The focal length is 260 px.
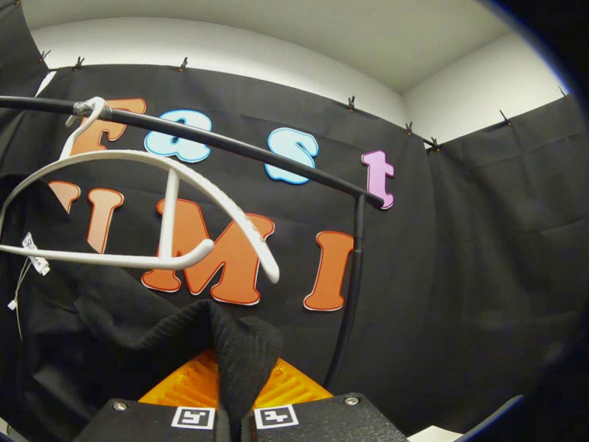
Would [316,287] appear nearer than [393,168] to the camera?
Yes

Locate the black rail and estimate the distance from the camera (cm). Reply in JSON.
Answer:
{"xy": [195, 136], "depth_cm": 25.3}

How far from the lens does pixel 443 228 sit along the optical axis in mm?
1132

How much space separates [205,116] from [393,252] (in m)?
0.97

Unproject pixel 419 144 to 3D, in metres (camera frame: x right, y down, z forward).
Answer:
(0.753, -0.480, 1.260)

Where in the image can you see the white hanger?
(149, 210)

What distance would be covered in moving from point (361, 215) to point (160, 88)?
0.98 metres

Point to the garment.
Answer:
(71, 318)

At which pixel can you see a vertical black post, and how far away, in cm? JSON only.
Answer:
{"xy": [354, 280], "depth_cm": 35.3}

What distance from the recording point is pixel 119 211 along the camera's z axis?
0.67 meters

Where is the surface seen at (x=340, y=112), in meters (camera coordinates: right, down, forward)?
(0.248, -0.577, 1.081)

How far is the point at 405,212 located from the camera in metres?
1.07

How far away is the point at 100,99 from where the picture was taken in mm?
183

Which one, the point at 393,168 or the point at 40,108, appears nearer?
the point at 40,108

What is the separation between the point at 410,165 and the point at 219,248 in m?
1.02

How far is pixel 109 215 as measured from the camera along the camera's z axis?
0.65m

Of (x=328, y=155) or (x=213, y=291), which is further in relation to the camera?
(x=328, y=155)

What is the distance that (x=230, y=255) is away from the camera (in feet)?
2.50

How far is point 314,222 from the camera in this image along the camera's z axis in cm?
88.0

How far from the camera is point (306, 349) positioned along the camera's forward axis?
0.77 m

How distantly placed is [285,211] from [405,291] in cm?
66.7
